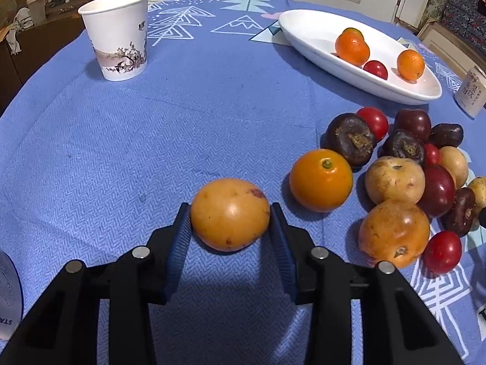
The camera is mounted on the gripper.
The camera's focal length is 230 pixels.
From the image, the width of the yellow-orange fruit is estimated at four centimetres.
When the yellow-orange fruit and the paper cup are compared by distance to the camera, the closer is the yellow-orange fruit.
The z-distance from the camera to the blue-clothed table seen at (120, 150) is fifteen centimetres.
